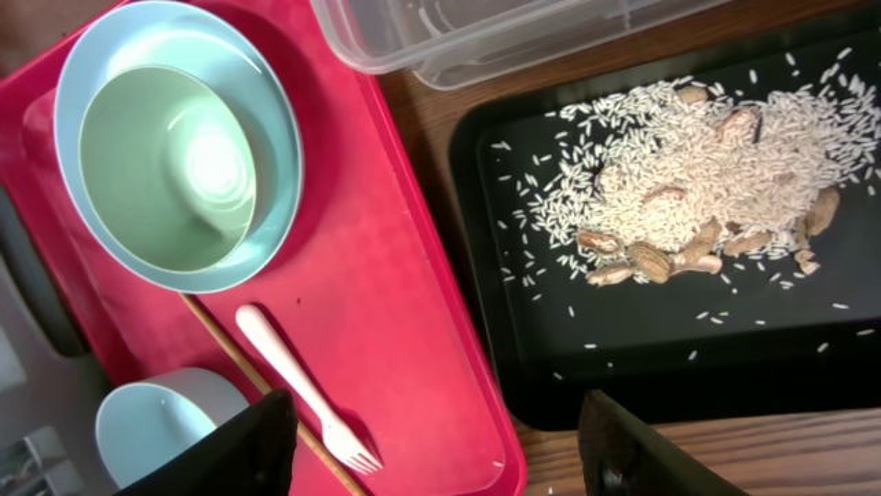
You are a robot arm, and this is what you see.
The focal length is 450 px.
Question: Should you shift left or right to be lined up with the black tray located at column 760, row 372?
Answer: Right

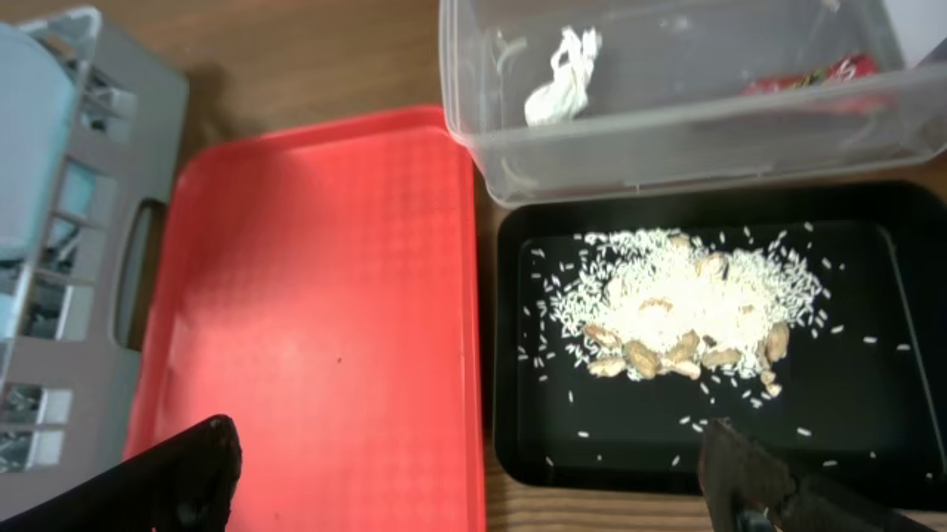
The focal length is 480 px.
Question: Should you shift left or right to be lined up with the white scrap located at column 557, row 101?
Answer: Right

